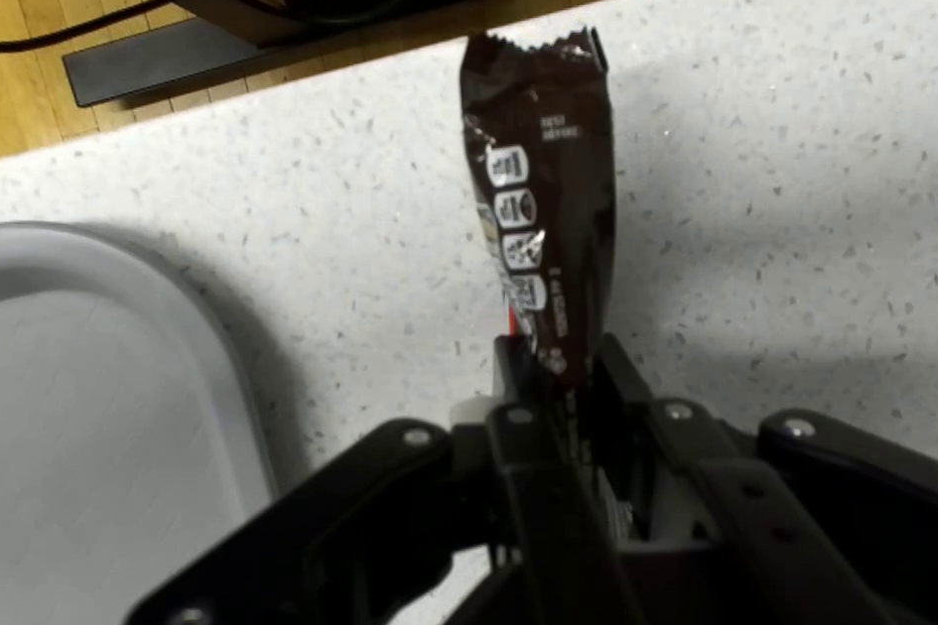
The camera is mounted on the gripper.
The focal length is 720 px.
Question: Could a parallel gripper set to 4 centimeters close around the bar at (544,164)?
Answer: Yes

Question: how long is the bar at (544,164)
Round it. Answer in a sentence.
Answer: Based on the photo, the length of the bar at (544,164) is estimated at 6 centimeters.

